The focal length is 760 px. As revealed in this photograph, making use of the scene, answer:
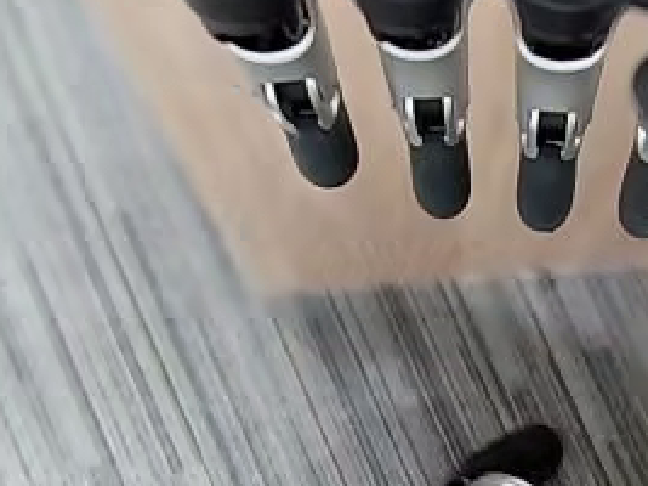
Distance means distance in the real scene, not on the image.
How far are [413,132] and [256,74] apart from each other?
4.1cm

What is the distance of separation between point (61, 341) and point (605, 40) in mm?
741

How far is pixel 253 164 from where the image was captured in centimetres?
50.1

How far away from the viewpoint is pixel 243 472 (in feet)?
2.44

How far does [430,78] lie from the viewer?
16.0 centimetres

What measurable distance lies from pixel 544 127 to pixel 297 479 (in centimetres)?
62.8

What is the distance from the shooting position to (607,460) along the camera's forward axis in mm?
711

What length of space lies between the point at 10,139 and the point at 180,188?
0.17m

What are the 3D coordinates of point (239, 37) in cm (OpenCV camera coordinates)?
(-1.2, -3.1, 13.4)

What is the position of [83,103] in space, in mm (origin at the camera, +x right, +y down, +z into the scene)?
(-233, -132, 898)

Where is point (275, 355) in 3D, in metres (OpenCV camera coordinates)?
(-0.048, 0.112, 0.781)

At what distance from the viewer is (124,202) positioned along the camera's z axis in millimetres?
853

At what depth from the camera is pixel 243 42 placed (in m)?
0.14

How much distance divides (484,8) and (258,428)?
0.51m

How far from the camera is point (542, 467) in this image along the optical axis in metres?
0.70

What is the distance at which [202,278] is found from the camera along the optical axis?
32.18 inches

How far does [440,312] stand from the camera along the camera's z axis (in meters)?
0.78
